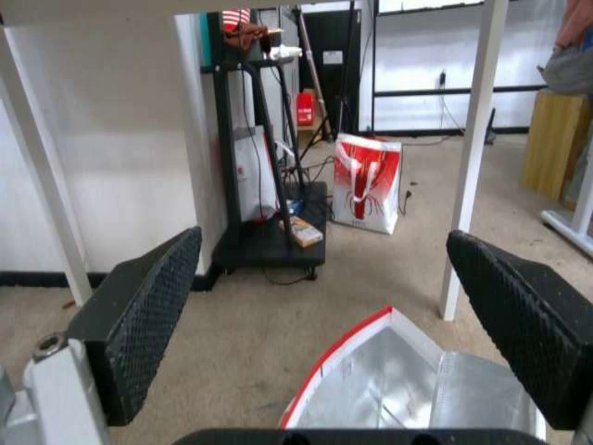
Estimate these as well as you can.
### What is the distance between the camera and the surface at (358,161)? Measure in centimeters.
around 127.4 cm

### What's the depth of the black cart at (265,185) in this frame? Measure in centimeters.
around 115.0 cm

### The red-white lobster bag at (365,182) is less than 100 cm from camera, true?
nope

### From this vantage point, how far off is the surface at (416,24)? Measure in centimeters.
around 252.6 cm

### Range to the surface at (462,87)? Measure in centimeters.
around 264.5 cm

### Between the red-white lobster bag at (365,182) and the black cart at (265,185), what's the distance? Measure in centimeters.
around 42.5 cm

